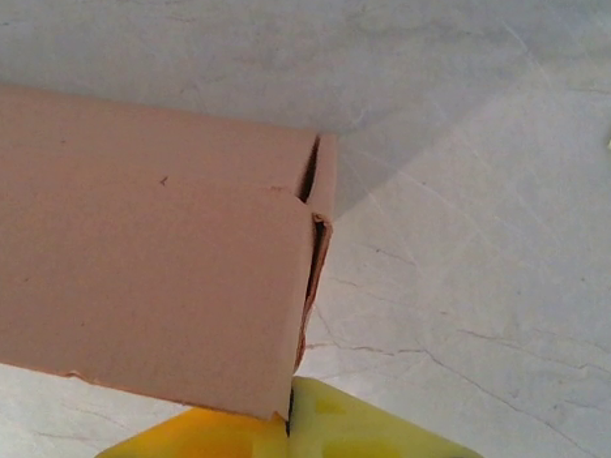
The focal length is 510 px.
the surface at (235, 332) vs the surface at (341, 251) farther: the surface at (341, 251)
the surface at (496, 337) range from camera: 205 mm
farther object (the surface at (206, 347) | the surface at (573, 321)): the surface at (573, 321)
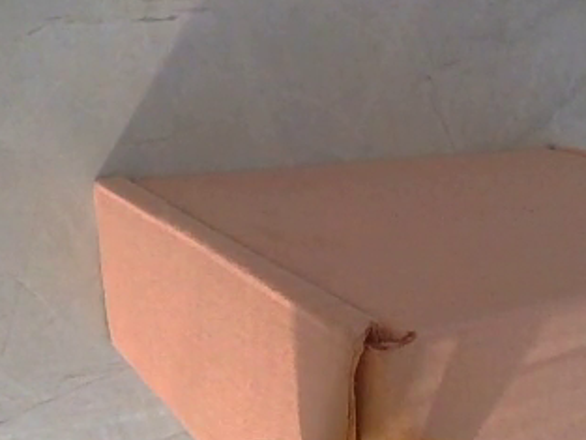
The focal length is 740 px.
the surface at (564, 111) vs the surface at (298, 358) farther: the surface at (564, 111)
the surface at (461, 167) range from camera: 200 mm
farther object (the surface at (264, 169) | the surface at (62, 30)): the surface at (264, 169)
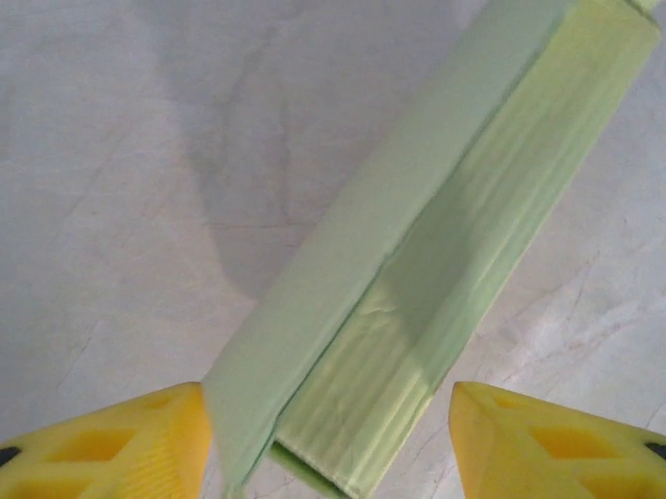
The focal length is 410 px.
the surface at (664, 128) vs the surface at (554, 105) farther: the surface at (664, 128)
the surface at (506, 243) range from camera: 106 mm
